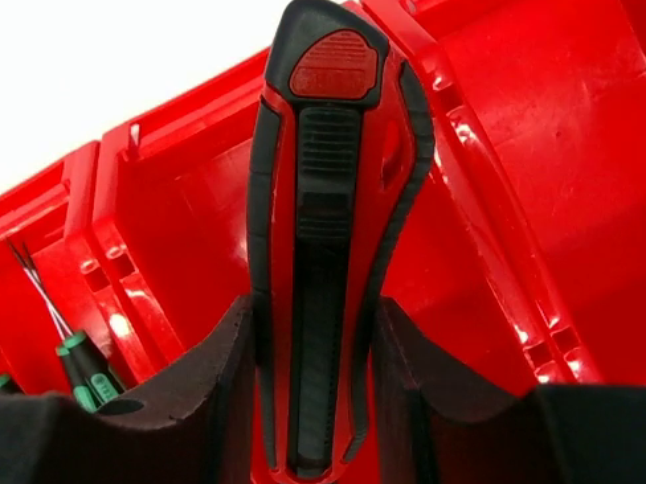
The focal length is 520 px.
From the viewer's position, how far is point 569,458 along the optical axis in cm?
3.7

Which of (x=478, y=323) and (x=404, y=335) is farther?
(x=478, y=323)

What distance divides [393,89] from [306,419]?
8.5 cm

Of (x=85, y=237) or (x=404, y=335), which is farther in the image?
(x=85, y=237)

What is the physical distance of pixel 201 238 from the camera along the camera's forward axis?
9.49 inches

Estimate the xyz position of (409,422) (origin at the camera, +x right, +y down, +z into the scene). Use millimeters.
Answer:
(13, 28, 80)

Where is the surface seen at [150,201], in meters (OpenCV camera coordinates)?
(-0.069, -0.016, 0.208)

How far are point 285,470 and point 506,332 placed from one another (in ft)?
0.28

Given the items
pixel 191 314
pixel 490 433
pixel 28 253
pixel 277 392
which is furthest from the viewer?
pixel 28 253

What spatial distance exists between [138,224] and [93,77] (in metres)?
0.10

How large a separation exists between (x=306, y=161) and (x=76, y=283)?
0.597 ft

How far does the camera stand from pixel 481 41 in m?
0.23

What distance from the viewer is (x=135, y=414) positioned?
0.07m

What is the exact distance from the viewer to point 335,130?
0.10 metres

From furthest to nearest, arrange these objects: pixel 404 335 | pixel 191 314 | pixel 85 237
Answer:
pixel 191 314, pixel 85 237, pixel 404 335

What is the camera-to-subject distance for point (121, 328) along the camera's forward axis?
0.17 m

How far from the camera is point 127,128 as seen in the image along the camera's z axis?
209 millimetres

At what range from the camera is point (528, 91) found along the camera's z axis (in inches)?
9.29

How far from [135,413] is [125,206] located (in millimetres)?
128

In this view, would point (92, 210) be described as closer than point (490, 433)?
No

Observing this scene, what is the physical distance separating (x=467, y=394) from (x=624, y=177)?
205 mm

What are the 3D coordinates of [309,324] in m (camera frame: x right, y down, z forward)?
(-0.003, 0.020, 0.124)

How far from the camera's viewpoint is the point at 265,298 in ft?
0.40
